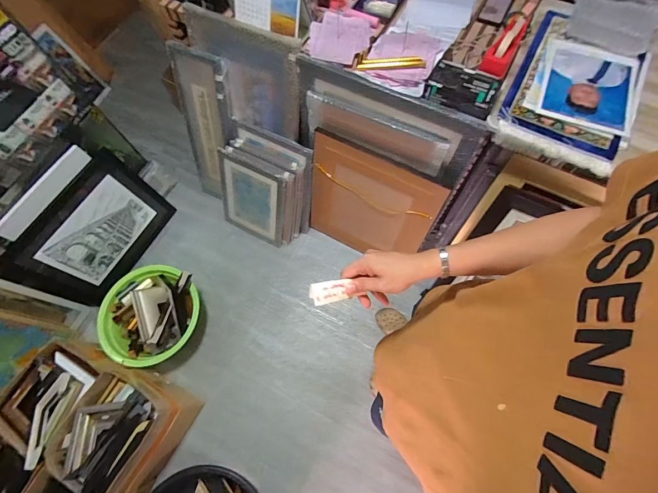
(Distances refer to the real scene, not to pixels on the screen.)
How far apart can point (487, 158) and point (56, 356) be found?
5.298 ft

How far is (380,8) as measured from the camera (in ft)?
3.573

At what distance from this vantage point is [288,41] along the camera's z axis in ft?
3.307

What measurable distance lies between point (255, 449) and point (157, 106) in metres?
1.934

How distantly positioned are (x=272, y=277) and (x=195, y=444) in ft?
2.306

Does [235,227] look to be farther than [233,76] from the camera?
Yes

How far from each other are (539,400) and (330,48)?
3.549ft

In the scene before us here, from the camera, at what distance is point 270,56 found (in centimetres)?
107.2

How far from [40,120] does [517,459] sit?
1.535 metres

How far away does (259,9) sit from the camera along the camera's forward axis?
0.992m

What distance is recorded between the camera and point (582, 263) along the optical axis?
27.6 centimetres

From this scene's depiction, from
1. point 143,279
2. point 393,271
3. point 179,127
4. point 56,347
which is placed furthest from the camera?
point 179,127

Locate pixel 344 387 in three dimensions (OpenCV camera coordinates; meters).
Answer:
(0.064, 0.573, 1.335)

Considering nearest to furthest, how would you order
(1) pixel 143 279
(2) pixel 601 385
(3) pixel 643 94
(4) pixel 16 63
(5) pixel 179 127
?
(2) pixel 601 385 < (3) pixel 643 94 < (4) pixel 16 63 < (1) pixel 143 279 < (5) pixel 179 127

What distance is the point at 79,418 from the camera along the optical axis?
1046 mm

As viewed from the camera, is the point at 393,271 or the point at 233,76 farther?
the point at 233,76

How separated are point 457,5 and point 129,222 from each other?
60.49 inches

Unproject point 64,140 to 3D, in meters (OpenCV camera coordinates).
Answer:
(-0.974, -0.392, 1.208)

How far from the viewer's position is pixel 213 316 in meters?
1.466

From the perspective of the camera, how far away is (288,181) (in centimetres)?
130.9

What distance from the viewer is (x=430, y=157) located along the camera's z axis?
1.055 metres

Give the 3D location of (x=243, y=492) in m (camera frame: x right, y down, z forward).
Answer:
(-0.310, 0.895, 1.198)

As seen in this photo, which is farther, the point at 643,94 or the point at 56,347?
the point at 56,347
